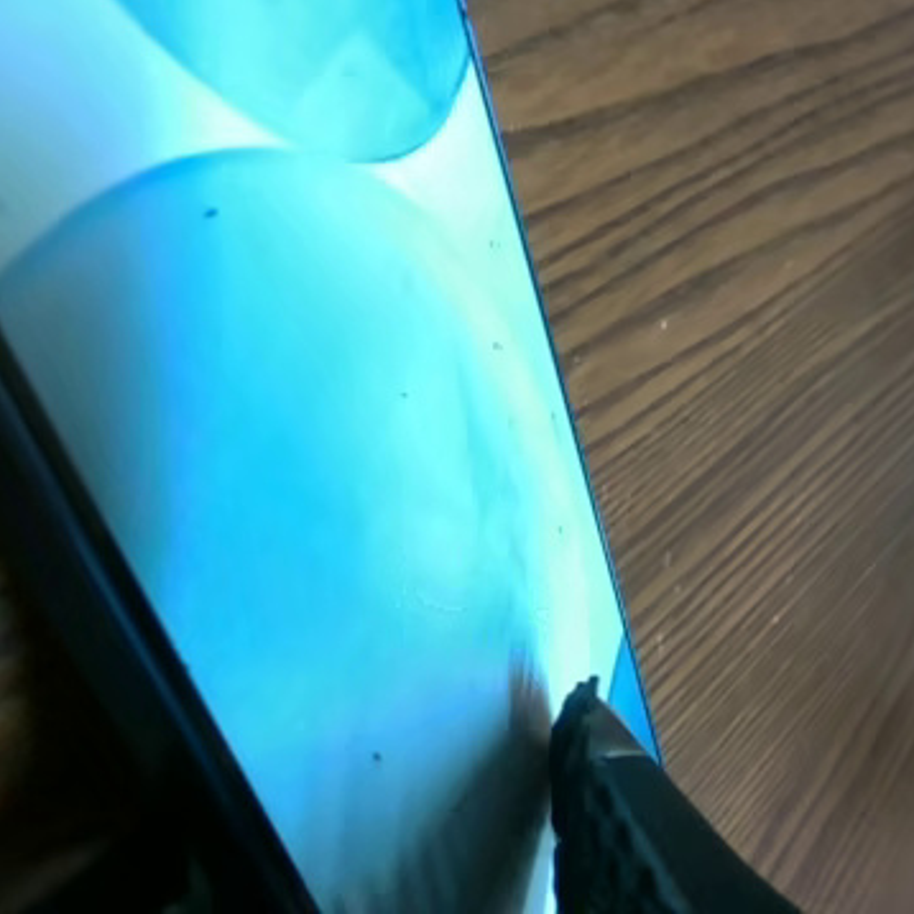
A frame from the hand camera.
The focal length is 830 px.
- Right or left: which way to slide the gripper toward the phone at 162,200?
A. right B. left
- B.
